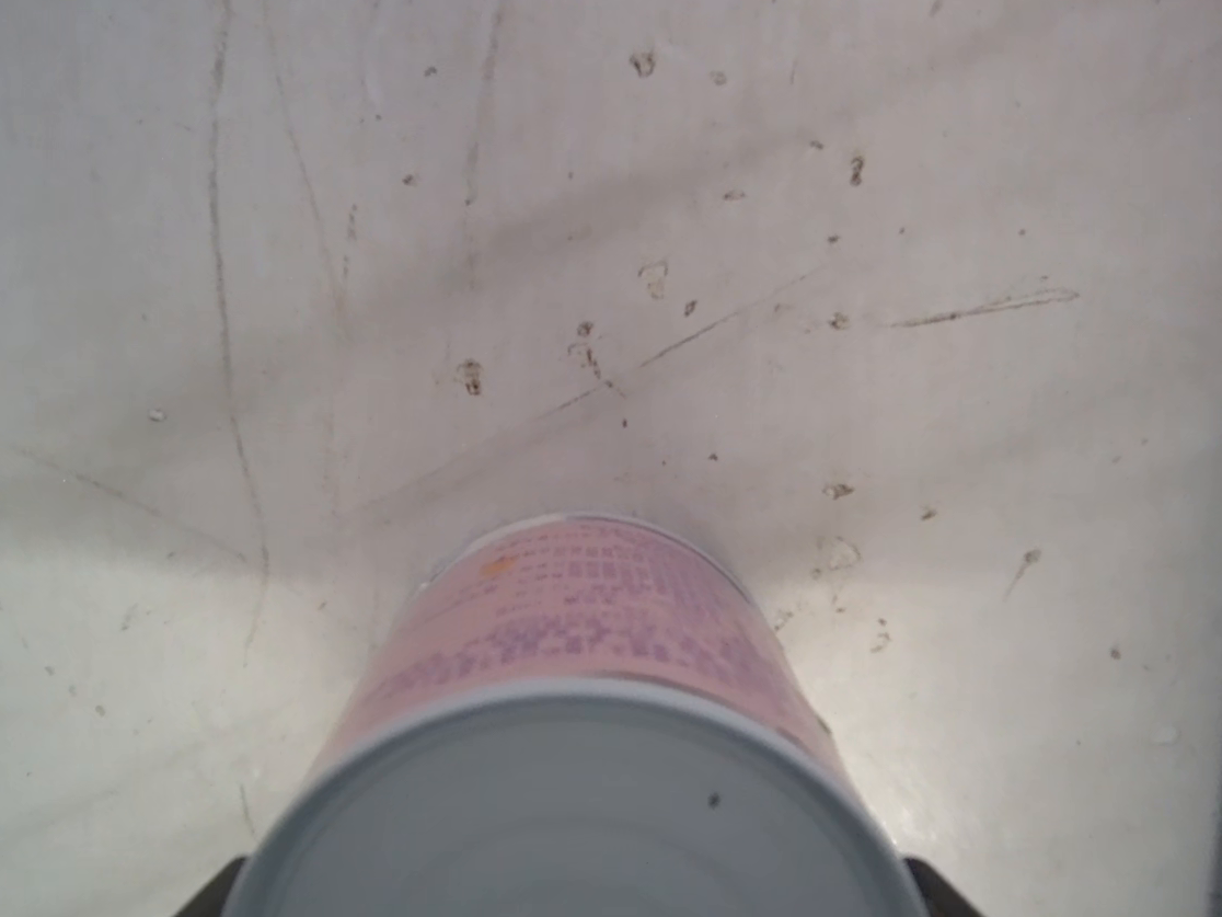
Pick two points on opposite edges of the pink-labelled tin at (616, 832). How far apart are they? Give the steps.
True size ≈ 5.9 cm
Endpoints: (269, 832), (880, 832)
Size in pixels = 880 − 269 = 611 px
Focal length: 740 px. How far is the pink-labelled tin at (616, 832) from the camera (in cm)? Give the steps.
Depth = focal length × true size / size in pixels = 740 × 5.9 / 611 = 7.1 cm
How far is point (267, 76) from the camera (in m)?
0.12
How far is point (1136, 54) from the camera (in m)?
0.11
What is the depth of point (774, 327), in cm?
12.1
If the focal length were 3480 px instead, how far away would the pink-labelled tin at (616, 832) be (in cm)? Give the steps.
Depth = focal length × true size / size in pixels = 3480 × 5.9 / 611 = 33.6 cm
